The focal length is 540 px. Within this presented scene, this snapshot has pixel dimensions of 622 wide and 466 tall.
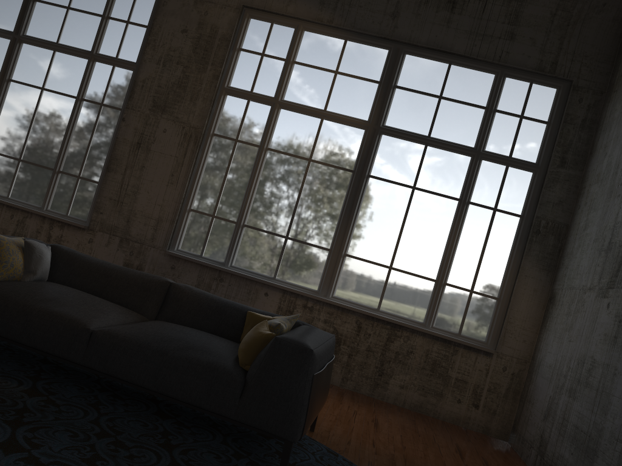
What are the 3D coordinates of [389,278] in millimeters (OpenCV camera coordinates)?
(963, 351, 6640)

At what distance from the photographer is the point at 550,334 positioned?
589 centimetres

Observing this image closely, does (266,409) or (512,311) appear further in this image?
(512,311)

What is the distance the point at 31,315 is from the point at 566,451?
4.36m

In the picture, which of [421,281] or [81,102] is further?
[81,102]

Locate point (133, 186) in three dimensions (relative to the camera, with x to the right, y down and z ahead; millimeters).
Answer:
(-2338, -840, 7085)

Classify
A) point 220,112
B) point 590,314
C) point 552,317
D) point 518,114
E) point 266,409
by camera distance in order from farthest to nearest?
point 220,112, point 518,114, point 552,317, point 590,314, point 266,409

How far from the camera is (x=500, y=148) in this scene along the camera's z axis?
6578 millimetres

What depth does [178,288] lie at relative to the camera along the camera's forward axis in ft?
14.4

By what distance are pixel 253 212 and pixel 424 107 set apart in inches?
99.8

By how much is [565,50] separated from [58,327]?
20.7 feet

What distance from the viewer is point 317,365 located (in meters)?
3.40

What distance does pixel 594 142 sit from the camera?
20.6 feet

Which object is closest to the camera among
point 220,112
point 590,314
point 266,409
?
point 266,409

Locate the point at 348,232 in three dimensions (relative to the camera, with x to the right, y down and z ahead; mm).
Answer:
(473, -220, 6710)

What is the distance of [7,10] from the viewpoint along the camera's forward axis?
7.60 metres

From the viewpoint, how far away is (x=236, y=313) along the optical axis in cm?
425

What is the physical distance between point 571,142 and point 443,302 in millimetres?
2431

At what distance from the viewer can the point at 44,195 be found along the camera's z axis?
7325mm

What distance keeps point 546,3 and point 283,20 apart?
127 inches

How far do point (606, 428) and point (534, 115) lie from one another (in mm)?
3938

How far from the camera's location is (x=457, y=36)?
6679 mm

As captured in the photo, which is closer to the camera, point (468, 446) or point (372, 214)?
point (468, 446)
